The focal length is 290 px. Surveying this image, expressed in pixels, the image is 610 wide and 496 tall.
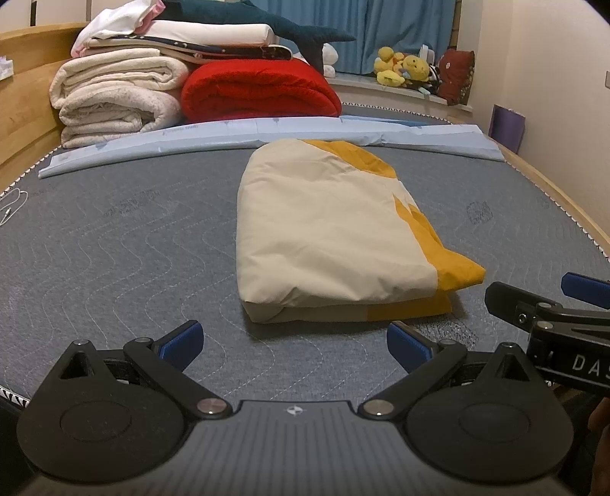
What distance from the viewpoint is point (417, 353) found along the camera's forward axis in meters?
0.10

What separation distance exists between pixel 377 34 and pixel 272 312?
2269 mm

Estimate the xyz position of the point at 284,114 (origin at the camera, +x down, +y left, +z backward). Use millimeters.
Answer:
(-488, 54, -912)

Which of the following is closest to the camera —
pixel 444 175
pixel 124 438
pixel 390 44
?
pixel 124 438

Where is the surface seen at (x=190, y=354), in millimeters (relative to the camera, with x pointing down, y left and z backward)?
(46, 50, -117)

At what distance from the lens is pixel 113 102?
2.460 feet

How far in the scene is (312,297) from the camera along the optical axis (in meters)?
0.28

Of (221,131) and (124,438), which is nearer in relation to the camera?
(124,438)

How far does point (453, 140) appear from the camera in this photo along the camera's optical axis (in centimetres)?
94.3

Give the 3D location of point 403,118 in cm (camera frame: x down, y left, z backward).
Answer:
(-67.7, -52.0, -123.5)

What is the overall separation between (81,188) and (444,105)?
179.8 cm

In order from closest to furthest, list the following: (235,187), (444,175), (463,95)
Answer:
(235,187) → (444,175) → (463,95)

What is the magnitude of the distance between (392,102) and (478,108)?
0.57 metres

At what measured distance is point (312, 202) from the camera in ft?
1.27

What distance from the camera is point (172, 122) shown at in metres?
0.85

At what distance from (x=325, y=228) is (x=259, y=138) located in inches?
22.29

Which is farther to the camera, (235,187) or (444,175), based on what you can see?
(444,175)

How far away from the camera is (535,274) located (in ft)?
1.37

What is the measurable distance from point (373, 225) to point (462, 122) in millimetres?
1581

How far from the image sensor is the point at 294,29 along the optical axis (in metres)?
0.88

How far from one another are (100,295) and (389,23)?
94.63 inches

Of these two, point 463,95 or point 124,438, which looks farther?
point 463,95

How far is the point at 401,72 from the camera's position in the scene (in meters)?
1.32
